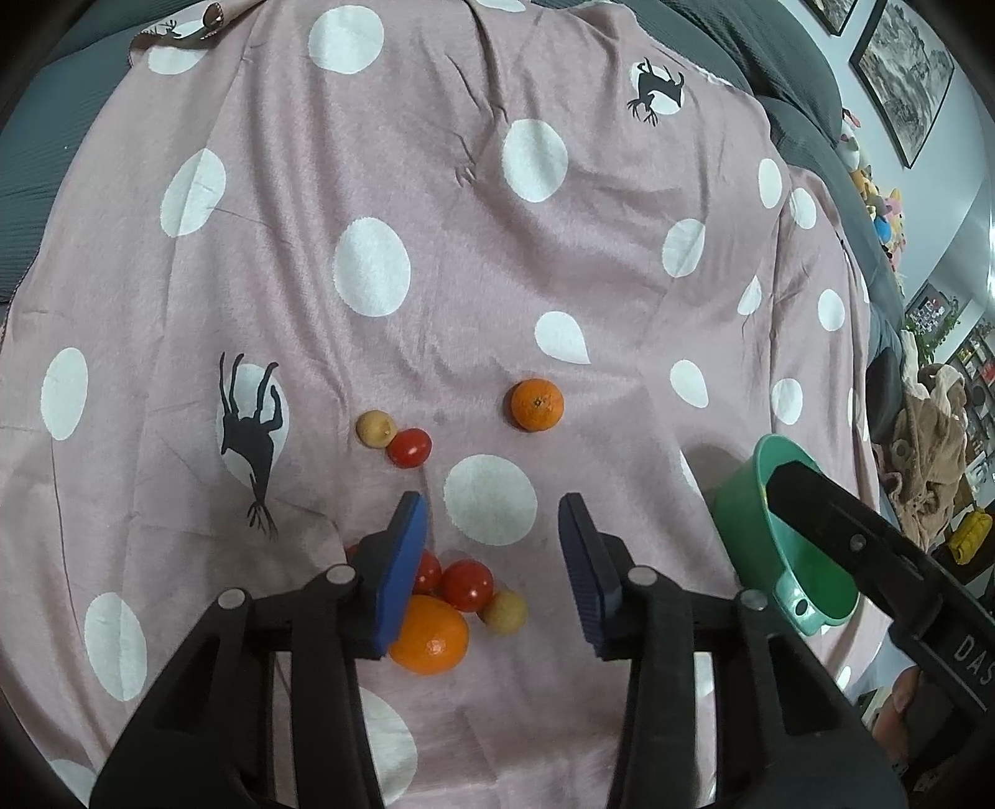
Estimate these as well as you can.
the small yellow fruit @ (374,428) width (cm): 3
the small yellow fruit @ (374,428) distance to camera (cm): 24
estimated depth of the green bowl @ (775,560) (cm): 20
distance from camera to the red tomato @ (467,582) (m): 0.19
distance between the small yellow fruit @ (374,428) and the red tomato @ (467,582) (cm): 12
